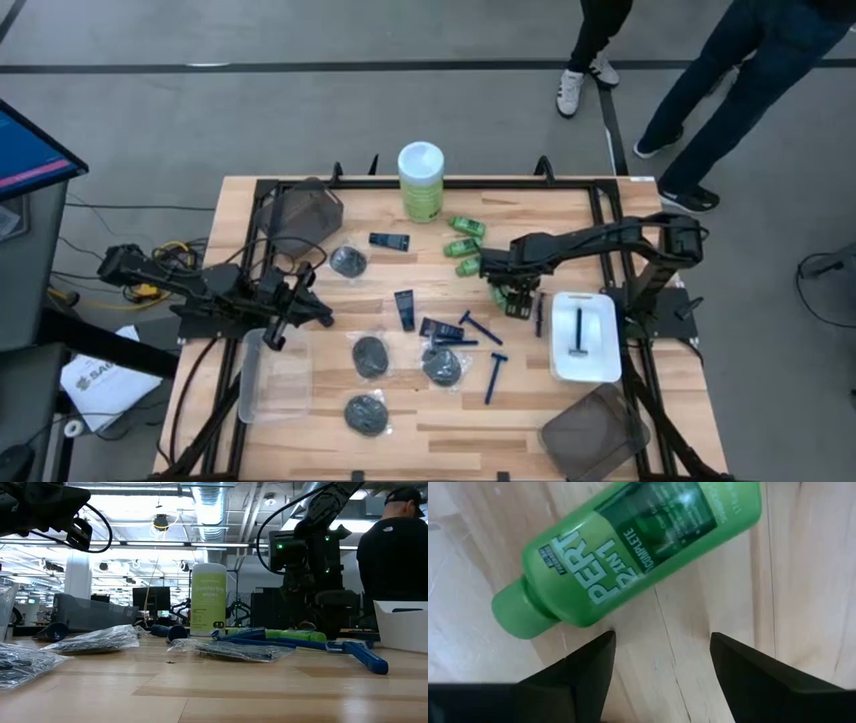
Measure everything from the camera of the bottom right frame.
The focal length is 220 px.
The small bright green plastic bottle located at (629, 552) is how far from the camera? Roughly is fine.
Approximately 7 centimeters
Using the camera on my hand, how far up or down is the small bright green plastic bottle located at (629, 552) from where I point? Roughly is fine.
5 centimeters up
